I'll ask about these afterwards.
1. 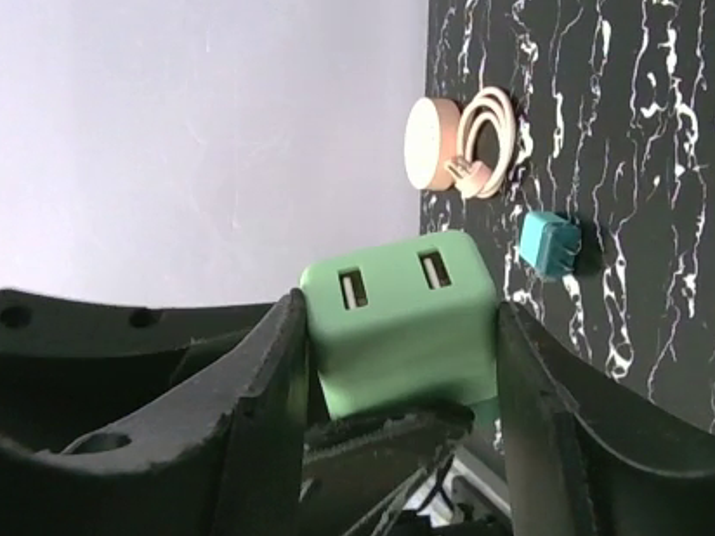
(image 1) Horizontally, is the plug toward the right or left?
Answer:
right
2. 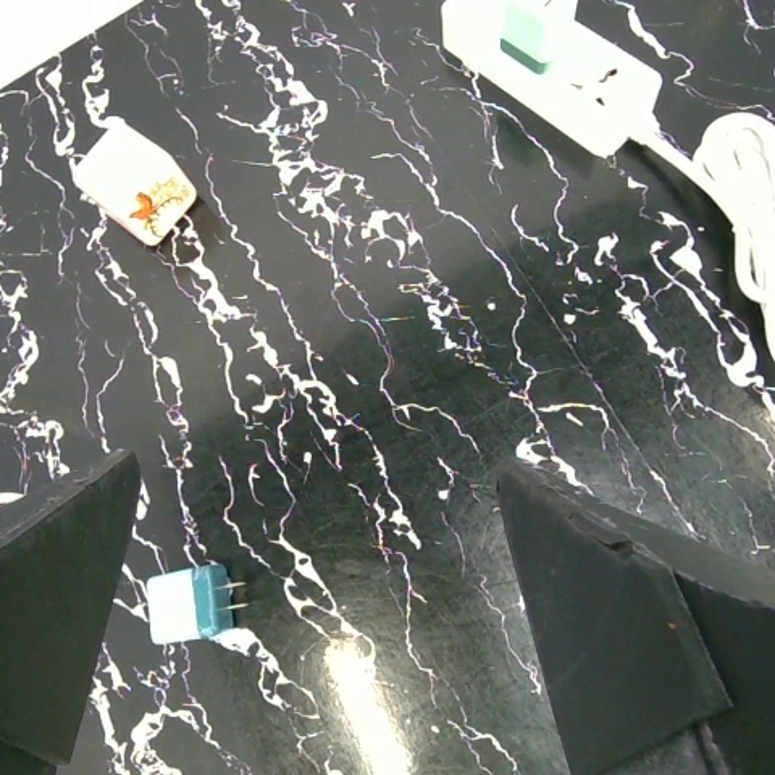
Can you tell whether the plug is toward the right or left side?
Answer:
right
